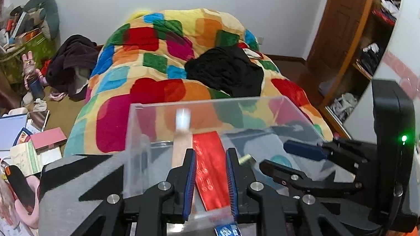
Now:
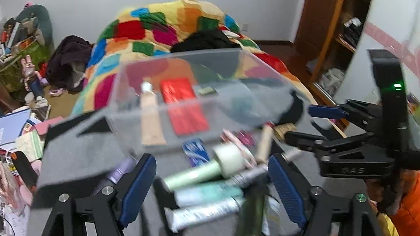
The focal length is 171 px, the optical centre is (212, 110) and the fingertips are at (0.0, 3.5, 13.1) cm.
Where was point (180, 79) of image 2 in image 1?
[207, 132]
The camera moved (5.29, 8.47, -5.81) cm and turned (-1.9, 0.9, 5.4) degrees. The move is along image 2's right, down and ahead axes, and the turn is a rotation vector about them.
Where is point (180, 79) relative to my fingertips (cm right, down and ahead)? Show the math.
Match in image 1: (207, 132)
Lens distortion: small
With the camera's turn undone = (207, 132) rotated by (1.9, -0.9, -5.4) degrees = (206, 127)
Parallax in y = 127 - 79 = 48 px
Pixels from centre = 127 - 110 = 17 px
Depth = (focal length * move down - pixels from centre * move ahead) / parallax = (171 * 8.47 - 17 * (-5.81)) / 48 = (1448.37 - (-98.77)) / 48 = 1547.14 / 48 = 32.2 cm
Right of the camera: about -6.3 cm
Down from the camera: about -6.1 cm
From the fingertips = (right, down, depth) - fingertips = (-6.3, -6.1, 32.2) - (0.0, 3.5, 13.1) = (-6.3, -9.6, 19.1) cm
If I closed now, would that point be between the fingertips? no
